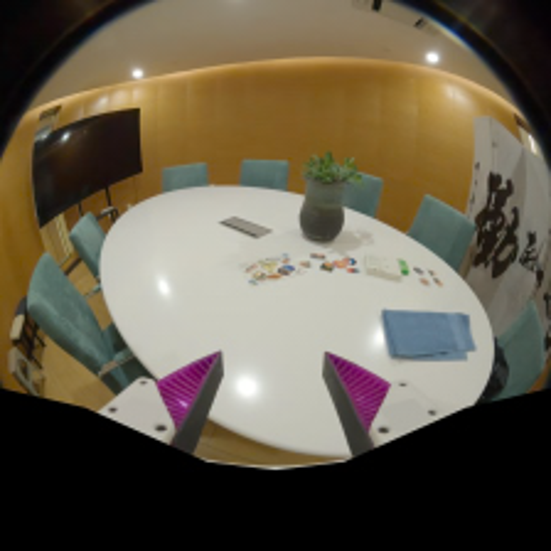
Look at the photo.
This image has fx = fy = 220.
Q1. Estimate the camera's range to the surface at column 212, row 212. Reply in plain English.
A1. Relative to the camera, the surface at column 212, row 212 sits at a depth of 1.281m.

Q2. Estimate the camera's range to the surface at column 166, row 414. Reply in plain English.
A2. Relative to the camera, the surface at column 166, row 414 sits at a depth of 0.071m.

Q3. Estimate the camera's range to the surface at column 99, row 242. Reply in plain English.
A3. Relative to the camera, the surface at column 99, row 242 sits at a depth of 1.120m.

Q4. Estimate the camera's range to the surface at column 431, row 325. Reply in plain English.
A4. Relative to the camera, the surface at column 431, row 325 sits at a depth of 0.533m.

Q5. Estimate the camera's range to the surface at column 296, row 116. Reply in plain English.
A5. Relative to the camera, the surface at column 296, row 116 sits at a depth of 2.552m.

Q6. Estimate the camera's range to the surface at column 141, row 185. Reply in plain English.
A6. Relative to the camera, the surface at column 141, row 185 sits at a depth of 2.868m.

